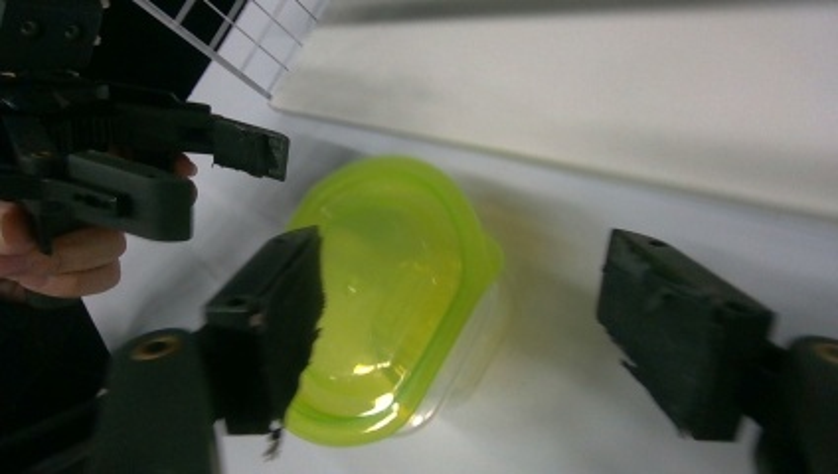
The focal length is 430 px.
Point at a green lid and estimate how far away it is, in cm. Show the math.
Location: (412, 253)
Endpoints: (390, 433), (398, 158)
Apparent span = sqrt((398 - 390)^2 + (433 - 158)^2) = 275 px
Actual span: about 9.5 cm
Distance from the camera = focal length * actual span / apparent span = 430 * 9.5 / 275 = 14.9 cm
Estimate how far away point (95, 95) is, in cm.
20.4
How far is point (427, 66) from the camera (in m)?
0.256
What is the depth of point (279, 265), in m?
0.084
